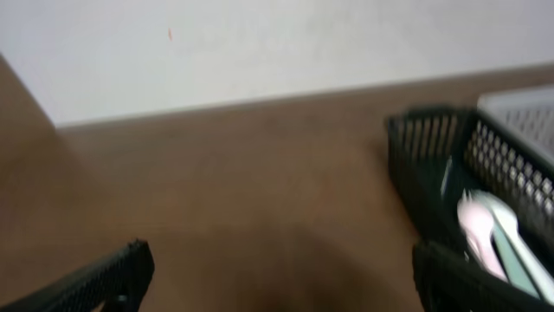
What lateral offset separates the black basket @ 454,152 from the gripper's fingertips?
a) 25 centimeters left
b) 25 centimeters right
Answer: b)
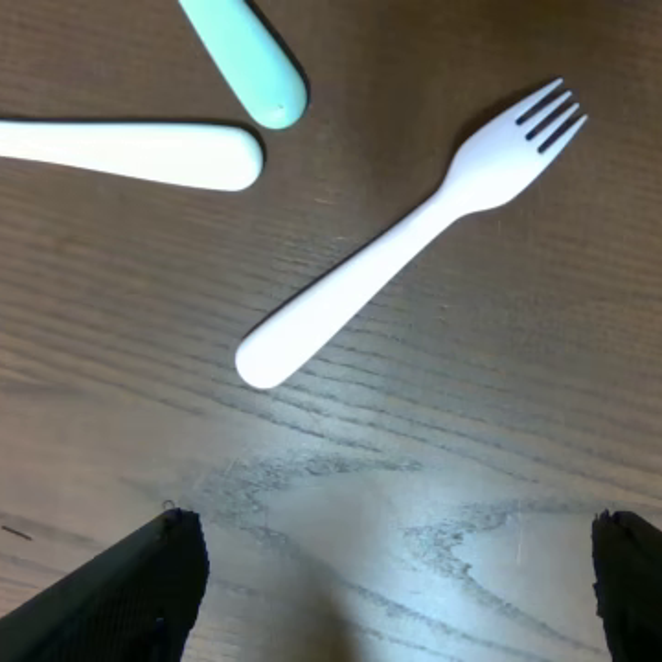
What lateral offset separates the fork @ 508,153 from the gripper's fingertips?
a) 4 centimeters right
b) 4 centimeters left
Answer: a)
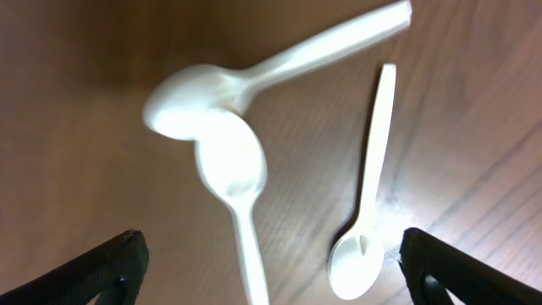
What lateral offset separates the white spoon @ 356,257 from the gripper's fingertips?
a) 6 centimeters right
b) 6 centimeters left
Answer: a)
